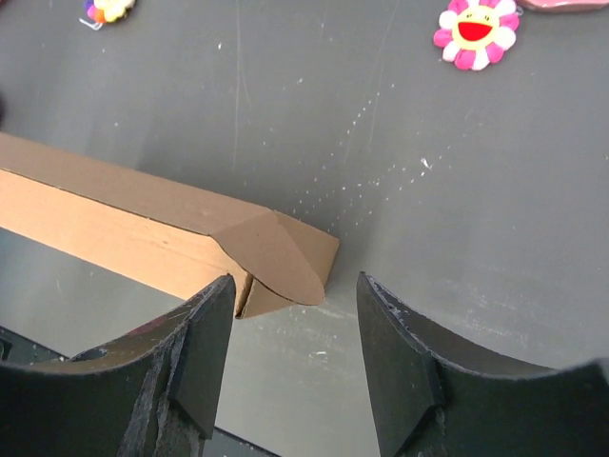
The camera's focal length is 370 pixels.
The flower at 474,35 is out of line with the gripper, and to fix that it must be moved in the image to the left.
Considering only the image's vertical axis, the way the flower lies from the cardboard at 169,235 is up.
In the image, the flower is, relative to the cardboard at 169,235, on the right.
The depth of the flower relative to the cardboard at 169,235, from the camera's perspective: farther.
